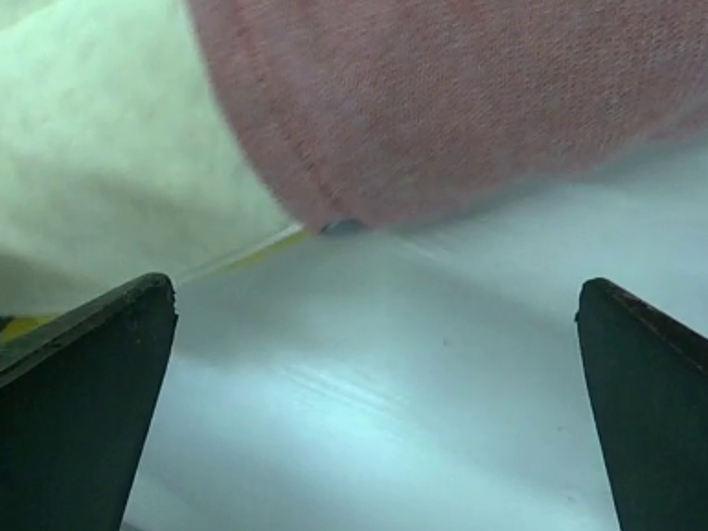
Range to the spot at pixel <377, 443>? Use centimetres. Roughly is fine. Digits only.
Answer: 30
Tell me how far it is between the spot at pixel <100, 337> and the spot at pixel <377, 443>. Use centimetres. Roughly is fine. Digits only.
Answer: 20
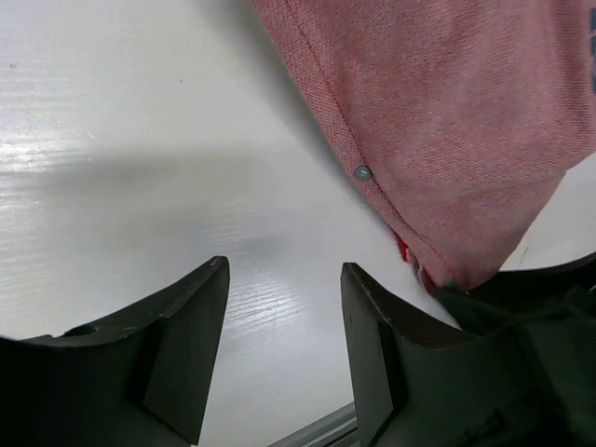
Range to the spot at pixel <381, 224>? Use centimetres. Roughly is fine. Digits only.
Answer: 30
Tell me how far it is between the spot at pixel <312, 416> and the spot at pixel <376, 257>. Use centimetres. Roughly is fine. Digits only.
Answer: 14
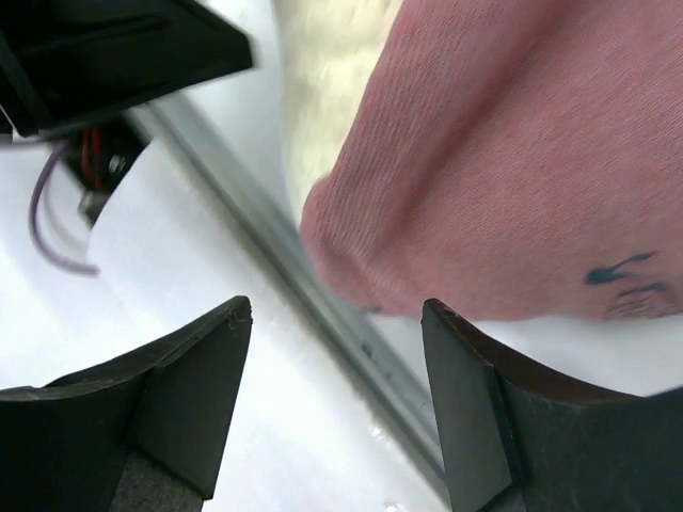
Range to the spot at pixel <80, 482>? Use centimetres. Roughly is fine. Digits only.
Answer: 6
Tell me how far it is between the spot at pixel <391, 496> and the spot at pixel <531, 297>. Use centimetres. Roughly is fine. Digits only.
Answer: 21
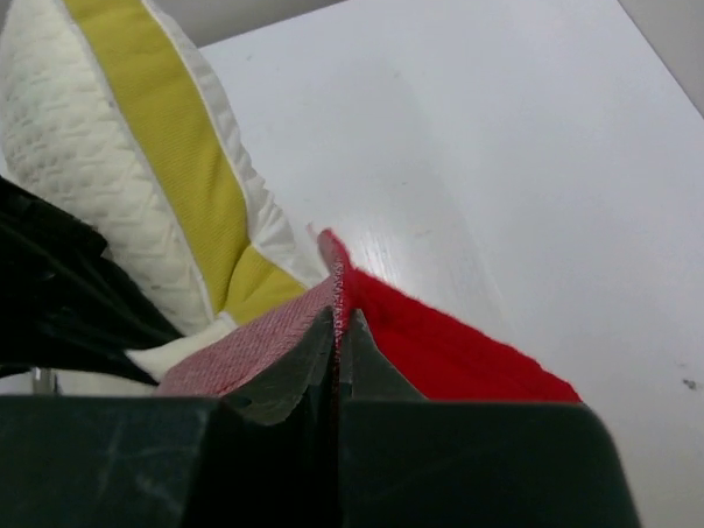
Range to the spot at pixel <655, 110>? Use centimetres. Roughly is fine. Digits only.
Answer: 47
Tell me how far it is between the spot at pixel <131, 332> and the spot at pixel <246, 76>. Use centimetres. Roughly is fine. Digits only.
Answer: 49
